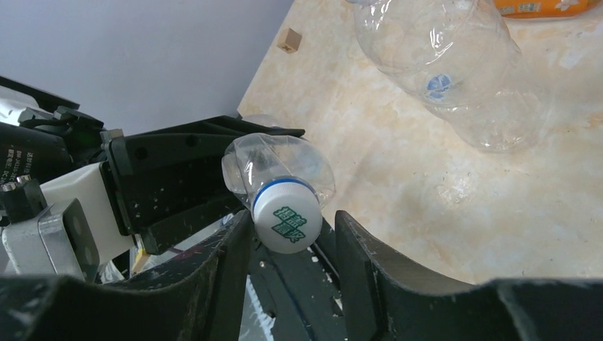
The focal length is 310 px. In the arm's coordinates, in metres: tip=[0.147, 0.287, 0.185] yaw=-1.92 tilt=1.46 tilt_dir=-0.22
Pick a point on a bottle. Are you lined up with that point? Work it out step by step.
Bottle: at (283, 190)
Where the gripper would land, going straight down: (293, 214)
Offset right in the image: about 0.014 m (measured in the arm's xy plane; from this camera angle, the point appears left of the landing spot)
Offset up in the image: about 0.002 m
Image right, in the arm's axes = (cos(yaw), sin(yaw)) = (cos(-1.92), sin(-1.92)) = (-0.342, -0.940)
Image up, in the arm's axes = (-sin(yaw), cos(yaw)) = (0.940, -0.342)
Move = offset right * image right + offset up * image up = 0.014 * (-0.342, -0.940) + 0.002 * (0.940, -0.342) = (-0.003, -0.014) m
Target = tip + move = (0.147, 0.287) + (-0.003, -0.014) = (0.144, 0.273) m
Length of the move = sqrt((-0.003)^2 + (-0.014)^2) = 0.014 m
Lined up (within 0.02 m)? 0.014 < 0.02, so yes
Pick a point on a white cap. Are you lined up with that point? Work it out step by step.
White cap: at (287, 216)
Where the gripper would land, going straight down: (293, 214)
Offset right in the image: about 0.011 m
Offset up in the image: about -0.008 m
Image right, in the arm's axes = (cos(yaw), sin(yaw)) = (cos(-1.92), sin(-1.92)) = (-0.342, -0.940)
Image up, in the arm's axes = (-sin(yaw), cos(yaw)) = (0.940, -0.342)
Move = offset right * image right + offset up * image up = 0.011 * (-0.342, -0.940) + (-0.008) * (0.940, -0.342) = (-0.011, -0.008) m
Target = tip + move = (0.147, 0.287) + (-0.011, -0.008) = (0.136, 0.279) m
Length of the move = sqrt((-0.011)^2 + (-0.008)^2) = 0.014 m
Lined up (within 0.02 m)? 0.014 < 0.02, so yes
